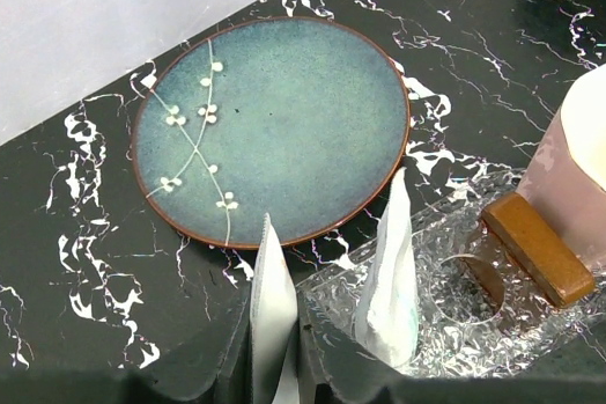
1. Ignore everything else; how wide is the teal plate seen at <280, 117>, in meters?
The teal plate seen at <280, 117>: about 0.208 m.
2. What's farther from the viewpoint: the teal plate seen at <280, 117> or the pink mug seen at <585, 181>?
The teal plate, it's more distant.
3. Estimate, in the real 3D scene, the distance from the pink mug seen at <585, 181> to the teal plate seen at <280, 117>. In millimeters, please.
~228 mm
